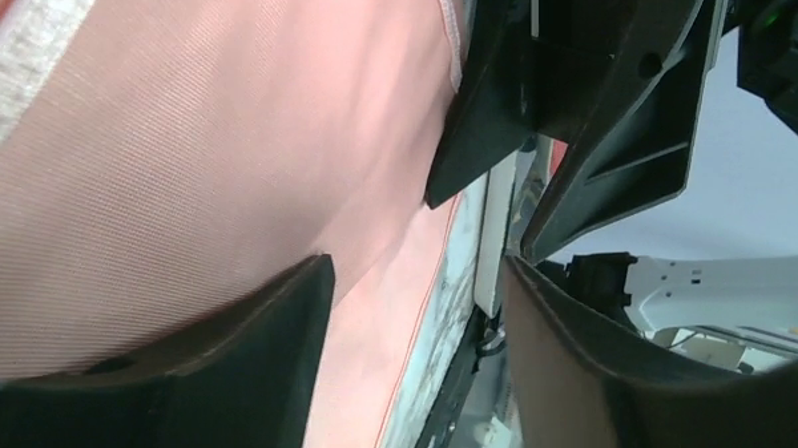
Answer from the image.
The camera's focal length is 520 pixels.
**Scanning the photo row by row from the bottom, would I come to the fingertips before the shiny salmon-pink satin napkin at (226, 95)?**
yes

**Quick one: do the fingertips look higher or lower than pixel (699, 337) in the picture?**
higher

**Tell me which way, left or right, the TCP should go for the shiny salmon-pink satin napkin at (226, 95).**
left

